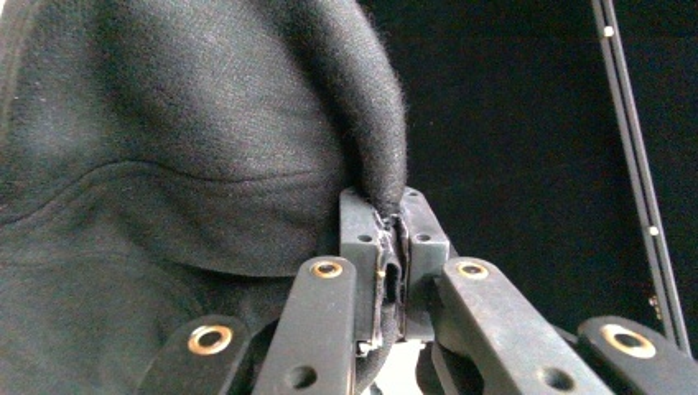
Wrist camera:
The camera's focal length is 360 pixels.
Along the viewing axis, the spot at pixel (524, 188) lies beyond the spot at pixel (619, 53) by 207 mm.
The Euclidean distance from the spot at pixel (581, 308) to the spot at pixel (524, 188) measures 400 mm.
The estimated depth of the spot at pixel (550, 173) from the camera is 1062 mm.
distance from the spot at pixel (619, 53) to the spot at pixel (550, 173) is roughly 347 mm
